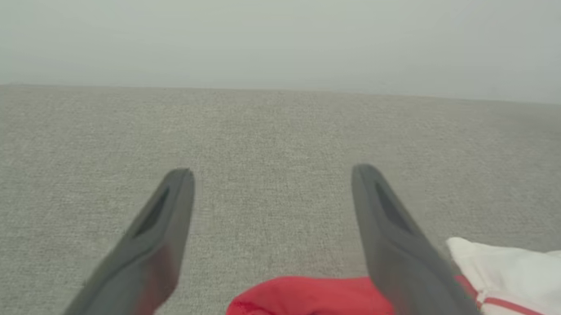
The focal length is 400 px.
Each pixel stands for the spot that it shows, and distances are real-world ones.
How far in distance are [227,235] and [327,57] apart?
43.2cm

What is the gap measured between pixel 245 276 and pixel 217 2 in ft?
1.455

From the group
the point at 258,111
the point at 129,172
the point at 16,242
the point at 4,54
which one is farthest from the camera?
the point at 4,54

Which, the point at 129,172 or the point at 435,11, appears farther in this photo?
the point at 435,11

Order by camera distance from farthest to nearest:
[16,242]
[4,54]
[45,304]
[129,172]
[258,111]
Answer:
[4,54] → [258,111] → [129,172] → [16,242] → [45,304]

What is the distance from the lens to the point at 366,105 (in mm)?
440

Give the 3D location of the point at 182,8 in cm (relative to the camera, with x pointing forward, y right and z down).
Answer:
(56.5, -14.0, -21.3)

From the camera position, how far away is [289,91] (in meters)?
0.464

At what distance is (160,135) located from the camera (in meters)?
0.354

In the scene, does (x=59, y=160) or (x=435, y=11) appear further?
(x=435, y=11)

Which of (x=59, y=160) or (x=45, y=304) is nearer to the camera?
(x=45, y=304)

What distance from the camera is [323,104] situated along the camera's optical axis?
435mm

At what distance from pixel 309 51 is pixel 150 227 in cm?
56.5

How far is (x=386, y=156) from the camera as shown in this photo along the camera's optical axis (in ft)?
1.127

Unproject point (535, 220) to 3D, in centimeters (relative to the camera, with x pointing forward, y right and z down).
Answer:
(29.0, 19.0, 4.8)

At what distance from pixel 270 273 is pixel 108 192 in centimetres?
13.3

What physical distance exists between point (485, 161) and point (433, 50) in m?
0.337

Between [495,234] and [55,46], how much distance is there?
0.609m

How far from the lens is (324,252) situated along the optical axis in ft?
0.833

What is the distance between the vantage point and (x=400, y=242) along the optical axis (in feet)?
0.261

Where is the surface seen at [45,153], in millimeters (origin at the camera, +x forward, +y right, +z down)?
(322, -189, -3)

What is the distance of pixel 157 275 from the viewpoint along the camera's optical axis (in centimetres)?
7.8

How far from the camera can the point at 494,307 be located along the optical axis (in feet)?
0.659
